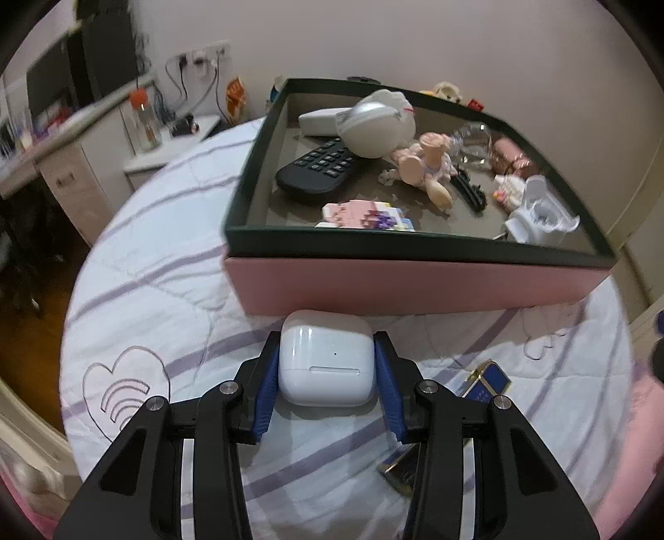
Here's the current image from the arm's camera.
Question: What depth would a depth sensor at the camera report for the spot at 123,301 (centimetres)? Round it.
Answer: roughly 12 cm

Question: What depth would a depth sensor at the camera report for the spot at 270,251 (centimetres)? Round it.
Answer: roughly 9 cm

Question: What depth would a depth sensor at the camera report for the spot at 225,67 (centimetres)? Round it.
Answer: roughly 72 cm

Question: What depth would a depth sensor at the camera report for the spot at 330,139 (centimetres)? Round it.
Answer: roughly 23 cm

Question: What depth would a depth sensor at the camera report for the spot at 312,194 (centimetres)? Round it.
Answer: roughly 15 cm

Question: What depth would a depth sensor at the camera report for the spot at 479,331 (centimetres)? Round it.
Answer: roughly 13 cm

Question: What is the Euclidean distance between the spot at 479,331 and the spot at 330,139 (centimetres)? Round it.
Answer: roughly 21 cm

